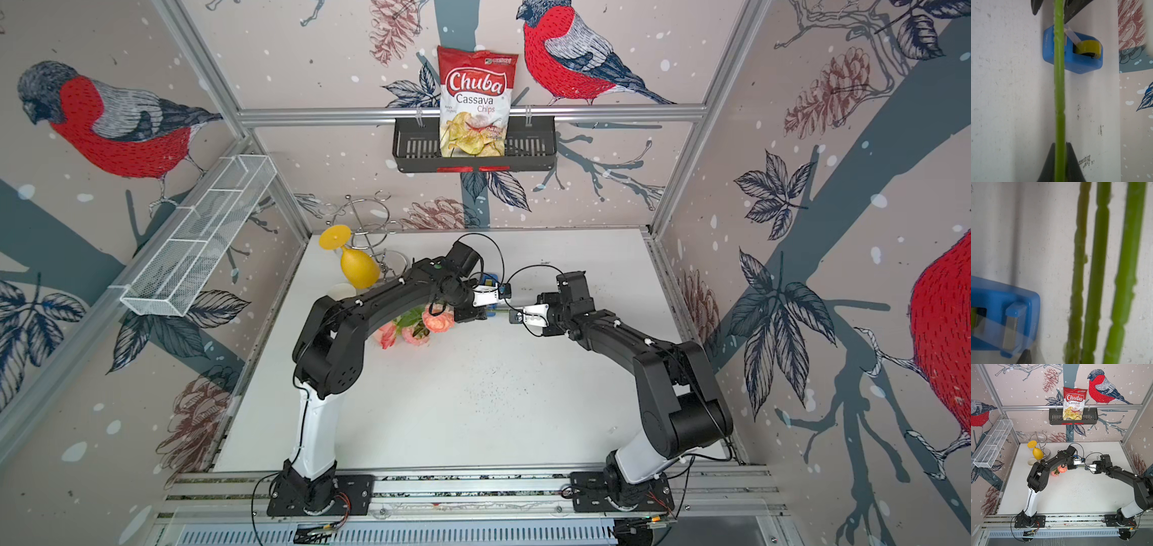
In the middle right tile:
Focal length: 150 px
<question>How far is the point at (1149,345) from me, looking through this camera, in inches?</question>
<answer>5.8 in</answer>
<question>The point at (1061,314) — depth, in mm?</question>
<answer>156 mm</answer>
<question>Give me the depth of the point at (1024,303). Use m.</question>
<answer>0.132 m</answer>
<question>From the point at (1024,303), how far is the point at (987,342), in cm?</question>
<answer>4.6 cm</answer>
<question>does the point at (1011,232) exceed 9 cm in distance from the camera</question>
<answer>yes</answer>
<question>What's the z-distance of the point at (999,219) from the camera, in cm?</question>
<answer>16.3 cm</answer>
